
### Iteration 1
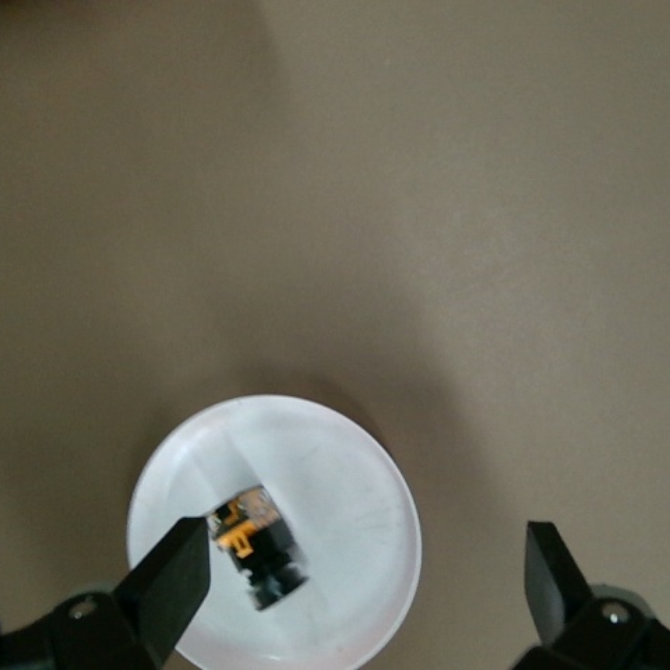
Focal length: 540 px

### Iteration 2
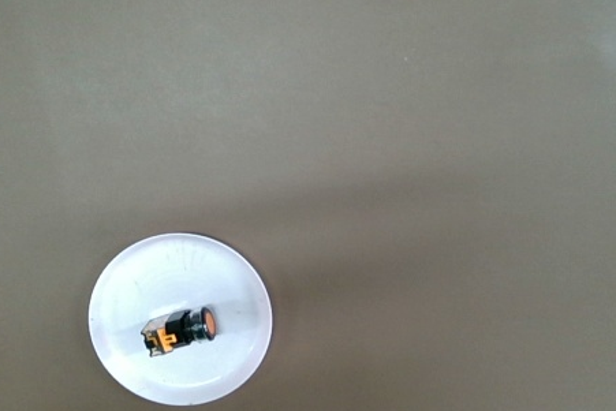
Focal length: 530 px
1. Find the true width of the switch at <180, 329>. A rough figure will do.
The real width of the switch at <180, 329> is roughly 3cm.
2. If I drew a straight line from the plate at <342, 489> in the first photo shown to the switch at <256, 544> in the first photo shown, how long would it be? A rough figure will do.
In the real scene, the plate at <342, 489> in the first photo shown and the switch at <256, 544> in the first photo shown are separated by 6cm, point to point.
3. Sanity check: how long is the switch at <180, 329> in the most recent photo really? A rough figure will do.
The real-world length of the switch at <180, 329> in the most recent photo comes to approximately 7cm.
